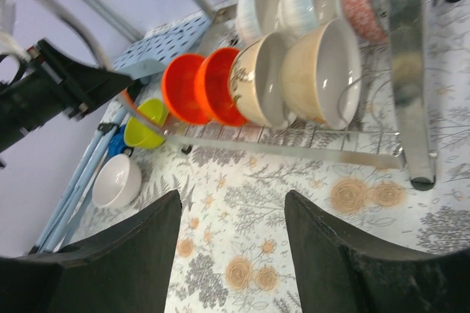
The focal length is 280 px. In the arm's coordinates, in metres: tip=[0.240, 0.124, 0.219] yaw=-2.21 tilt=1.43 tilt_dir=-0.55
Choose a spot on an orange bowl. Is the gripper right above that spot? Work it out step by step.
Orange bowl: at (216, 104)
Going straight down, the gripper lands at: (347, 260)
Gap right in the picture ≈ -0.098 m
Gap up in the picture ≈ 0.187 m
Picture right, in the arm's axes = (cos(yaw), sin(yaw)) = (cos(-2.21), sin(-2.21)) = (-0.597, -0.803)
Picture up, in the arm's axes = (-sin(yaw), cos(yaw)) = (0.803, -0.597)
Move = gap right · picture right + gap up · picture up = -0.098 · (-0.597, -0.803) + 0.187 · (0.803, -0.597) = (0.209, -0.033) m
Goal = tip + move = (0.240, 0.124) + (0.209, -0.033) = (0.449, 0.091) m
Length of the move = √(0.209² + (-0.033)²) = 0.212 m
Lined up (within 0.02 m)? 0.212 ≥ 0.02, so no
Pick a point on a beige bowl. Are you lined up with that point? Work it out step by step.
Beige bowl: at (254, 81)
Going straight down, the gripper lands at: (347, 260)
Gap right in the picture ≈ -0.026 m
Gap up in the picture ≈ 0.165 m
Picture right, in the arm's axes = (cos(yaw), sin(yaw)) = (cos(-2.21), sin(-2.21)) = (-0.597, -0.803)
Picture up, in the arm's axes = (-sin(yaw), cos(yaw)) = (0.803, -0.597)
Move = gap right · picture right + gap up · picture up = -0.026 · (-0.597, -0.803) + 0.165 · (0.803, -0.597) = (0.148, -0.078) m
Goal = tip + move = (0.240, 0.124) + (0.148, -0.078) = (0.388, 0.046) m
Length of the move = √(0.148² + (-0.078)²) = 0.167 m
Lined up (within 0.02 m)? 0.167 ≥ 0.02, so no
